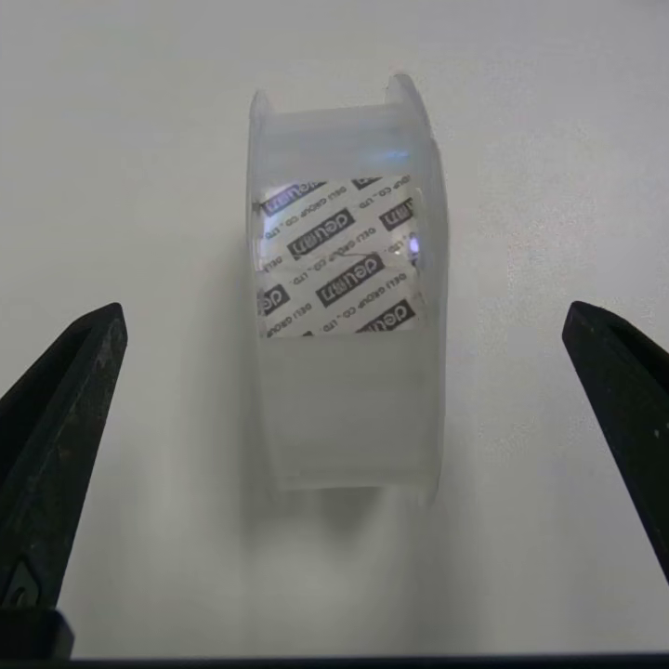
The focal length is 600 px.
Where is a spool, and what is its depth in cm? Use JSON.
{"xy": [347, 390], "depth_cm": 12.7}
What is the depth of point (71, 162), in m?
0.243
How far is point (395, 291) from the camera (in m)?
0.118
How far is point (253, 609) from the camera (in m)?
0.204
